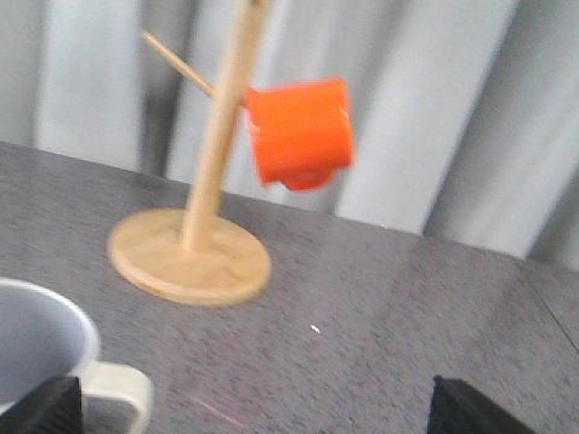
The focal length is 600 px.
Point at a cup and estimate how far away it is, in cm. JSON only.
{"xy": [299, 121], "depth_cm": 40.7}
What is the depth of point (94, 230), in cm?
49.6
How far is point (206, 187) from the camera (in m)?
0.457
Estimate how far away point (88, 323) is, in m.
0.250
